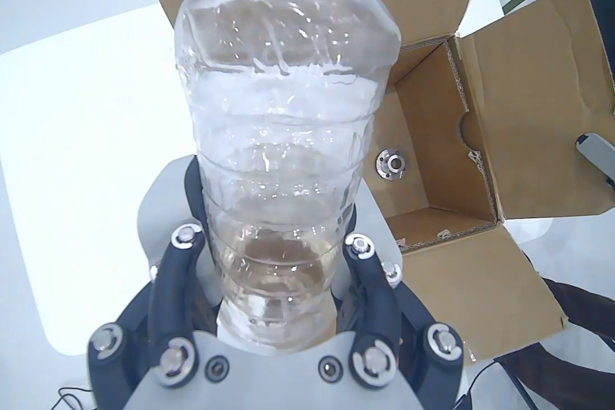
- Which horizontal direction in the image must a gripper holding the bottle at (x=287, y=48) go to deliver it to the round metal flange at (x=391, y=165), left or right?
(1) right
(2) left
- 1
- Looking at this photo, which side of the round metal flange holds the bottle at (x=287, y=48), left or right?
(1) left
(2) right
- 1
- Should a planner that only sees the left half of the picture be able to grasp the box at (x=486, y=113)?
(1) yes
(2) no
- 2
